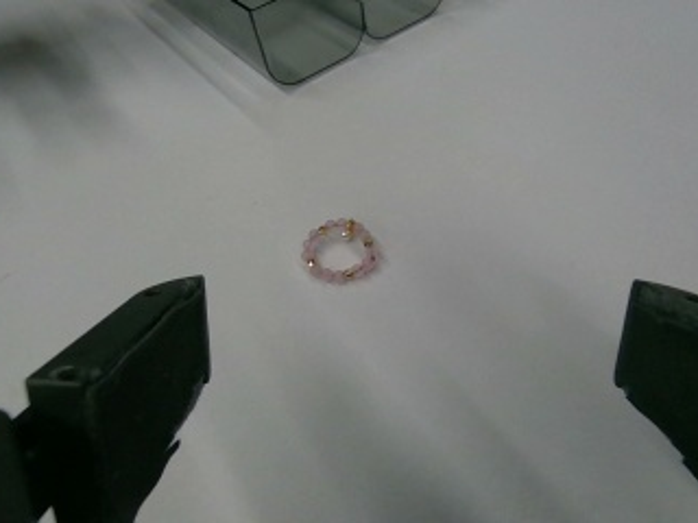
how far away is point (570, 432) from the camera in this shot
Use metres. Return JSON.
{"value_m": 0.128}

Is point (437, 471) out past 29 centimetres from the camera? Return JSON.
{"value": false}

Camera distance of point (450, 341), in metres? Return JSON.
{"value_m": 0.150}

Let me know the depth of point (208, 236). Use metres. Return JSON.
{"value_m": 0.197}

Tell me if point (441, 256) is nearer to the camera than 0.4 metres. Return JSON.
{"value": true}

